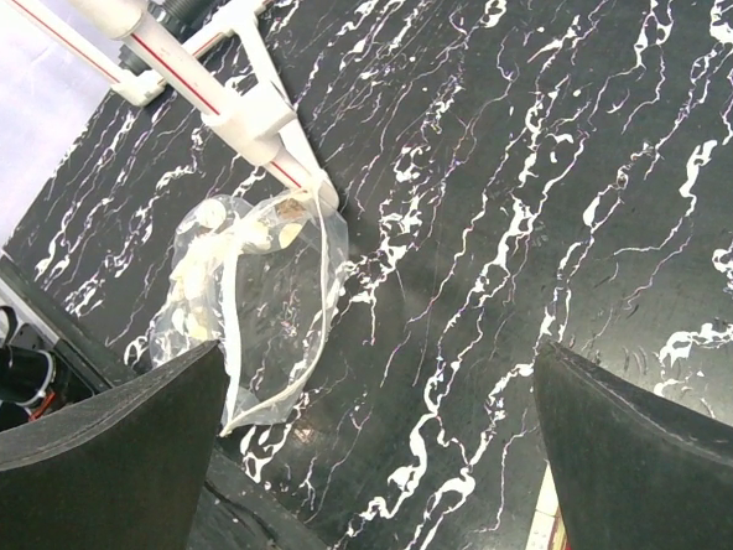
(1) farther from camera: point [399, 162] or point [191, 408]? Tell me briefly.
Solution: Between point [191, 408] and point [399, 162], the one that lies farther from the camera is point [399, 162].
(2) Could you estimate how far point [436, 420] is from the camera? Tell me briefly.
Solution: From the lens, point [436, 420] is about 42.6 cm away.
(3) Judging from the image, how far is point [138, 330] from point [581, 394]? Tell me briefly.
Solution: The distance from point [138, 330] to point [581, 394] is 59.4 cm.
